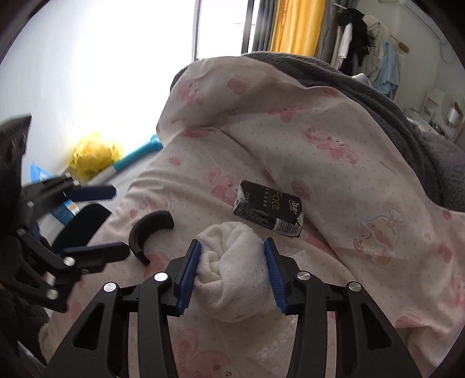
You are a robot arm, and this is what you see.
**Question:** How wide do my fingers need to spread to hold the crumpled black packet?
A: 7.1 cm
B: 12.6 cm
**Answer:** A

**Question:** Please determine how far apart the crumpled black packet near x=269, y=208 and the rolled white sock near x=232, y=267 are.
A: 9.0 cm
B: 5.0 cm
C: 16.1 cm
**Answer:** A

**Question:** So which is further, the crumpled black packet or the dark bin?
A: the crumpled black packet
B: the dark bin
**Answer:** B

**Question:** Find the depth of the yellow bag.
A: 36.1 cm
B: 71.8 cm
**Answer:** B

